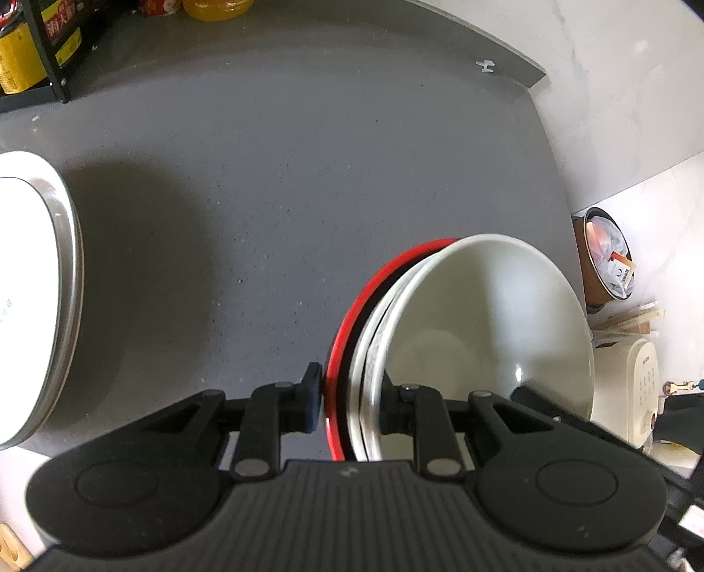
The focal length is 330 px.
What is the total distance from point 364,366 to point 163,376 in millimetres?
139

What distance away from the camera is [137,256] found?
187 millimetres

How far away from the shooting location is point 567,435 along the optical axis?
0.06 m

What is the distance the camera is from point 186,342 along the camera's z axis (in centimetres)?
18.8

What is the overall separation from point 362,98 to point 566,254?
0.29 m

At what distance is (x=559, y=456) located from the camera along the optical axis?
0.06 meters

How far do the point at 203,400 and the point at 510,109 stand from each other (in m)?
0.48

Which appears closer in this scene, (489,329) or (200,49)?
(489,329)

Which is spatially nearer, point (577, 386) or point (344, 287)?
point (577, 386)

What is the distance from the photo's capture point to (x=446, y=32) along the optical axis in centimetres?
32.3

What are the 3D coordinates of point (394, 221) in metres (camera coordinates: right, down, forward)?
(0.037, -0.056, 0.254)

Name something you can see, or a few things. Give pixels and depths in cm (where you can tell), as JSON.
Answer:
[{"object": "grey countertop", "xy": [273, 185], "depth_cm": 22.8}, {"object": "white bowl", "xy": [493, 335], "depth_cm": 18.8}, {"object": "large white plate", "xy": [27, 299]}, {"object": "grey table", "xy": [308, 176], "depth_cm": 23.8}]

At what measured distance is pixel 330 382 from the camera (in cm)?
12.7

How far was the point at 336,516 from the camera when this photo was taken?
46mm

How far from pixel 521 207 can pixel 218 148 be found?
0.998ft

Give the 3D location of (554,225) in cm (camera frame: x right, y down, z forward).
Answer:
(24.9, -7.9, 33.2)

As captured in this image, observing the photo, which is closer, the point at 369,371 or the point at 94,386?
the point at 369,371

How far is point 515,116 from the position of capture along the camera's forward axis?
0.36m
